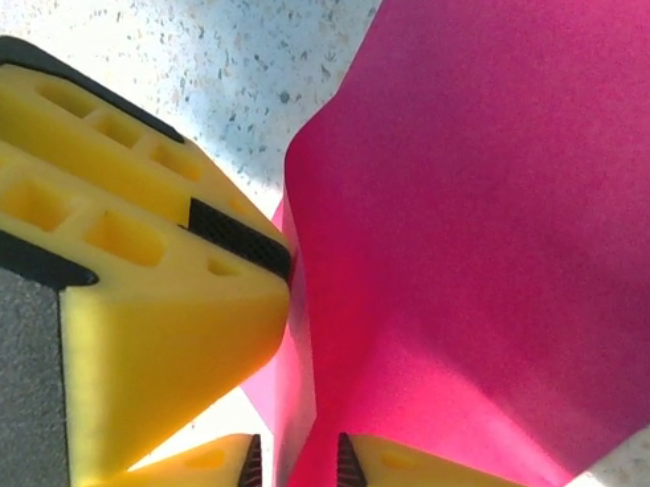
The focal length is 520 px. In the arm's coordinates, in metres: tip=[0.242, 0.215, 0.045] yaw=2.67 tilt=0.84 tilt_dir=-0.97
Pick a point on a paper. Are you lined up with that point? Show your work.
Paper: at (503, 246)
Going straight down, the gripper lands at: (417, 401)
Gap right in the image ≈ 0.019 m
Gap up in the image ≈ 0.037 m
Image right, in the arm's axes = (cos(yaw), sin(yaw)) = (cos(2.67), sin(2.67)) = (-0.891, 0.454)
Image up, in the arm's axes = (-sin(yaw), cos(yaw)) = (-0.454, -0.891)
Move = gap right × image right + gap up × image up = 0.019 × (-0.891, 0.454) + 0.037 × (-0.454, -0.891) = (-0.034, -0.024) m
Target = tip + move = (0.242, 0.215) + (-0.034, -0.024) = (0.208, 0.191) m
Distance to move = √((-0.034)² + (-0.024)²) = 0.042 m
Lined up (within 0.02 m)? 0.042 ≥ 0.02, so no
